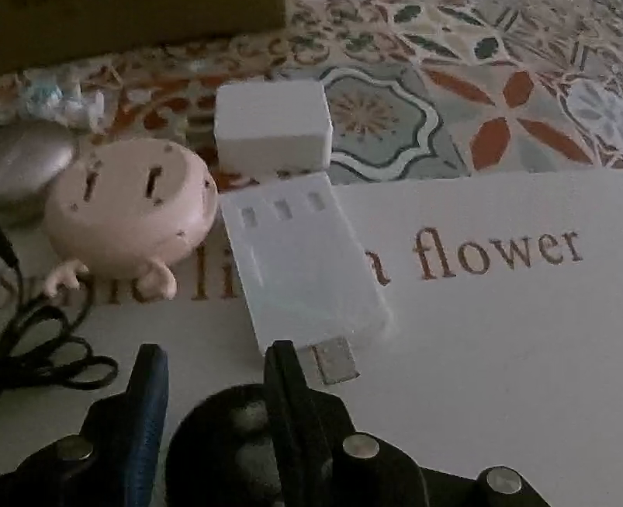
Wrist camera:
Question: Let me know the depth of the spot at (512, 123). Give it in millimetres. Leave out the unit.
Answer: 255

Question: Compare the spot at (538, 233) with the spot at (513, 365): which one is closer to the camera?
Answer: spot at (513, 365)

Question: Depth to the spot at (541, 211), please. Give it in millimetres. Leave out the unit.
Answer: 218

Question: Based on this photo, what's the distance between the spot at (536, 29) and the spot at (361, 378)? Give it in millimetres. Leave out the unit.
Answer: 328

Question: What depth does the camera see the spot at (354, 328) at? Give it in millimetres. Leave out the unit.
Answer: 162

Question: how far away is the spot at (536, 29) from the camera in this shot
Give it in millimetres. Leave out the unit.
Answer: 334

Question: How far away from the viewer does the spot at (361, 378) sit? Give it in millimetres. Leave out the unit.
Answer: 168

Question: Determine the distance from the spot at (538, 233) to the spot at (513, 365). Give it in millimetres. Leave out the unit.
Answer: 70

